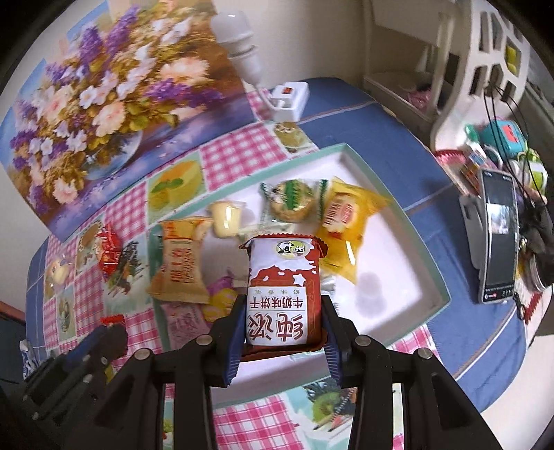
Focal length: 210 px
1. Need depth of the spot at [429, 277] from the camera. In millimeters, please. Leave out the unit.
186
2. Need depth of the red-and-white biscuit packet at [283, 294] from the camera. In millimeters, please. Leave out the unit.
107
3. Need depth of the spot at [405, 249] from the camera. In millimeters, please. Leave out the unit.
210
4. Need depth of the spot at [139, 293] from the camera. In millimeters, please. Leave out the unit.
250
5. Need depth of the spot at [445, 336] from the camera. In millimeters, please. Leave out the unit.
167
